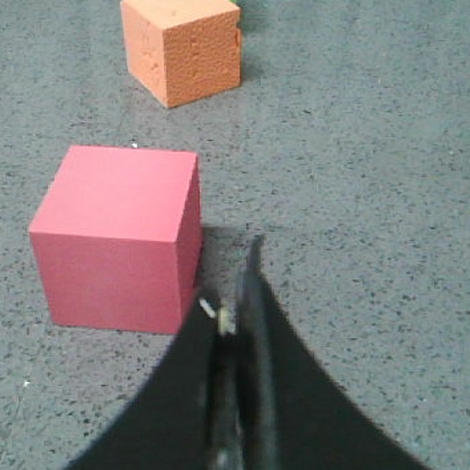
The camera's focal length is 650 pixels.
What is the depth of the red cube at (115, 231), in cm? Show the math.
Actual size ≈ 8.2 cm
Edge pixels: (108, 327), (122, 148)
Apparent size = √((122 - 108)² + (327 - 148)²) = 180 px
Distance = focal length × actual size / apparent size = 650 × 8.2 / 180 = 29.6 cm
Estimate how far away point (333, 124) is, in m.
0.430
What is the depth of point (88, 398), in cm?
27.3
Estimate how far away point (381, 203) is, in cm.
36.7
